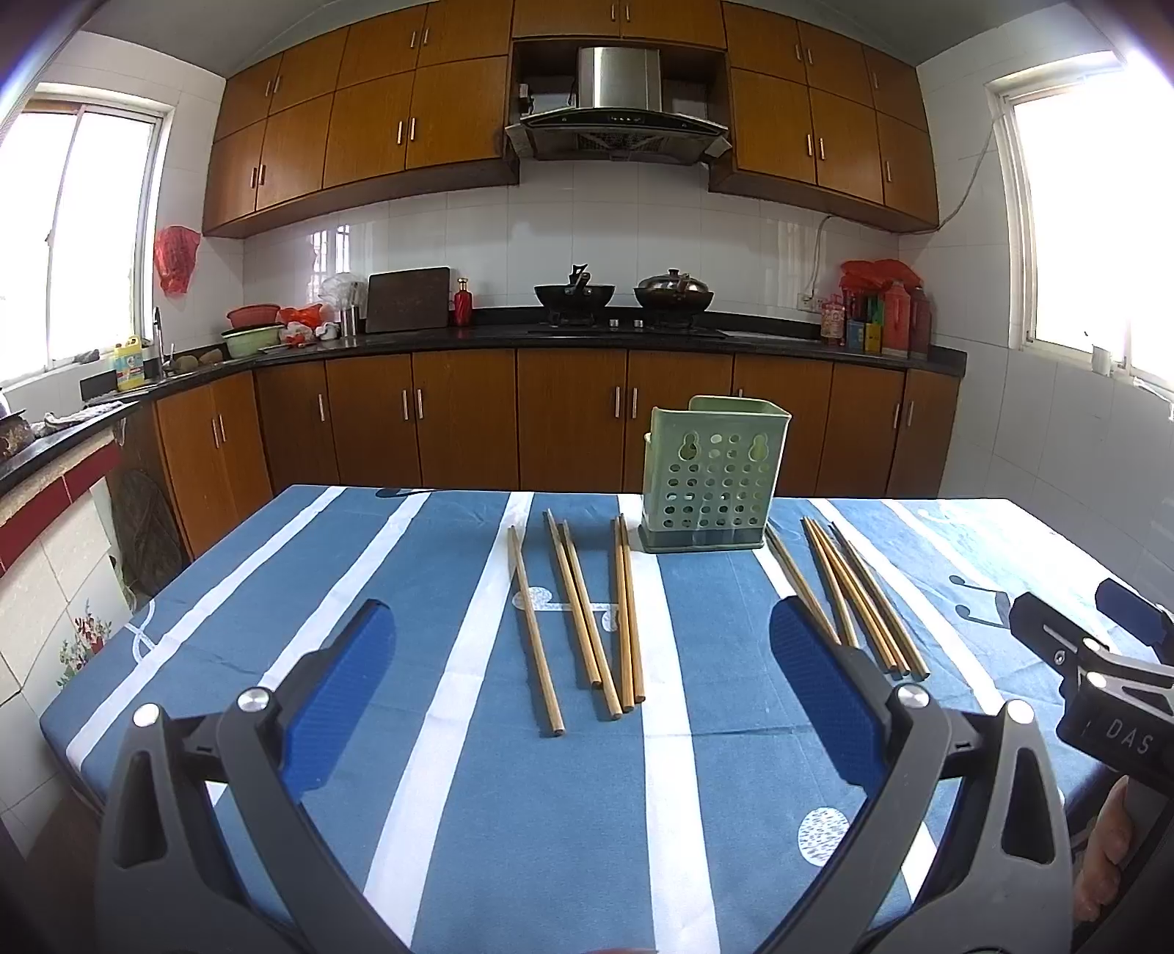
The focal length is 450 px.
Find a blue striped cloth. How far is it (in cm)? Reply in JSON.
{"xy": [679, 826], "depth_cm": 17.6}
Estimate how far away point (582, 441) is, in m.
1.618
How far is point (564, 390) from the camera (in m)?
1.550
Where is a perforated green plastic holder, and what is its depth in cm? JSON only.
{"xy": [715, 455], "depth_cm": 40.6}
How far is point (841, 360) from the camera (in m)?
1.498
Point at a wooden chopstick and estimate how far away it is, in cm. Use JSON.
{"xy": [515, 548], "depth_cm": 44.1}
